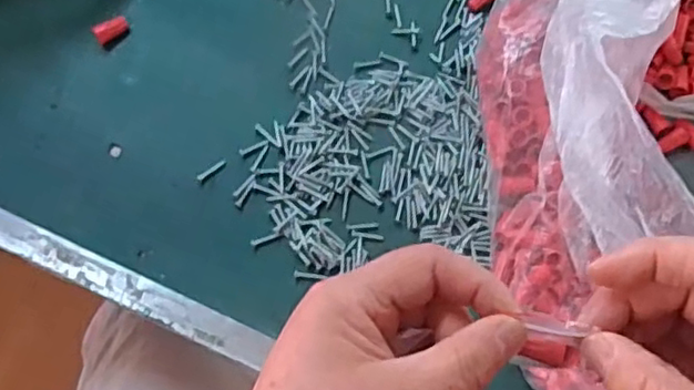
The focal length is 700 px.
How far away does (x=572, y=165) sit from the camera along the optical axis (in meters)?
0.346

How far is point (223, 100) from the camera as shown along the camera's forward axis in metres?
0.464

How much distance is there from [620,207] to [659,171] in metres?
0.025

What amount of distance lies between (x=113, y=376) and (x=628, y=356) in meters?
0.392

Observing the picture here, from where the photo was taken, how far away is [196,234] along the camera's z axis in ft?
1.439

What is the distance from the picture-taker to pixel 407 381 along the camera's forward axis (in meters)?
0.234

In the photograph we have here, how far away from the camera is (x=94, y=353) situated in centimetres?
54.4

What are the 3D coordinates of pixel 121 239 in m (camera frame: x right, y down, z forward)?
(-0.140, 0.028, 0.440)

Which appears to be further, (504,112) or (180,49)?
(180,49)

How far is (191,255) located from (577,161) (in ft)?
0.775

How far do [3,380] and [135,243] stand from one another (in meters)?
0.868

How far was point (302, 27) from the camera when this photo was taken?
0.477 m

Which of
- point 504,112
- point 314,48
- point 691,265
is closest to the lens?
point 691,265

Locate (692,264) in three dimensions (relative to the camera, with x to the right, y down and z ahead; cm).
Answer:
(11.6, 2.3, 23.1)

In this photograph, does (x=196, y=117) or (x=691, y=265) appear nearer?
(x=691, y=265)

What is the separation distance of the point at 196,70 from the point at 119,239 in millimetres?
122

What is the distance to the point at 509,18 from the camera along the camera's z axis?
0.449 meters

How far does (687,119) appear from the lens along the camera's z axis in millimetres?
446

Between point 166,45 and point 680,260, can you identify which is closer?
point 680,260

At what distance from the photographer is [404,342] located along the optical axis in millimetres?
261

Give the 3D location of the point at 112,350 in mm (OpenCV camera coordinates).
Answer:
(-176, 117, 535)

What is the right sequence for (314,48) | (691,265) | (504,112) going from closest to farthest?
(691,265)
(504,112)
(314,48)

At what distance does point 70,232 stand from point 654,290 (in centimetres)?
34.4
